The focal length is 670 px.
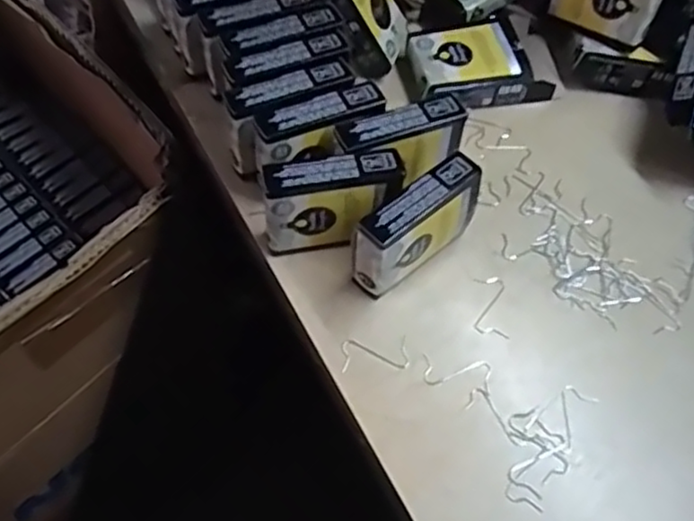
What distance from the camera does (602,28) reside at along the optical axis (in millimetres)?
435

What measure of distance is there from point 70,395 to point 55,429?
40mm

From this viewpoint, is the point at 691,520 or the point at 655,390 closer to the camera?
the point at 691,520

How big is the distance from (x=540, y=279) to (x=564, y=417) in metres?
0.080

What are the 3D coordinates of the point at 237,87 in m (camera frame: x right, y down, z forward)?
(-0.060, -0.095, 0.370)

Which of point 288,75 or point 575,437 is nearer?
point 575,437

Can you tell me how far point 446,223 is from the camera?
355 millimetres

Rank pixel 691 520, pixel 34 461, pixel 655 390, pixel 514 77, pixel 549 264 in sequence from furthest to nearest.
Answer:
pixel 34 461 > pixel 514 77 > pixel 549 264 > pixel 655 390 > pixel 691 520

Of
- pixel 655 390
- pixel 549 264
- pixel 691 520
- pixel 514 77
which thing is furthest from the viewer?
pixel 514 77

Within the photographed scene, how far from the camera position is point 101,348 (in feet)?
1.682

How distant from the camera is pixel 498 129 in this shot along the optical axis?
0.435 m

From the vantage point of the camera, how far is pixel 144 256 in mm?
477

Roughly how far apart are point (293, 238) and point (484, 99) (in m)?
0.167

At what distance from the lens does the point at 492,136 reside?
0.431m

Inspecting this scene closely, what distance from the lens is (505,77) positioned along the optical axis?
1.412ft

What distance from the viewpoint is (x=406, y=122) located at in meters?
0.361

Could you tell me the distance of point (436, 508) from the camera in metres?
0.316

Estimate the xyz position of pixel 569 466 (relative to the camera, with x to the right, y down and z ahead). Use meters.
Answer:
(0.108, 0.100, 0.328)

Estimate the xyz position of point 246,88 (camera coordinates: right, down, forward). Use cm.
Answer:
(-5.5, -9.3, 36.6)

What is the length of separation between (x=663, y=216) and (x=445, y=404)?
18.4 centimetres

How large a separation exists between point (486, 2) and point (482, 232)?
0.560 ft

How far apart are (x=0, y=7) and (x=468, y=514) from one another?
625 millimetres

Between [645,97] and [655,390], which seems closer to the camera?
[655,390]
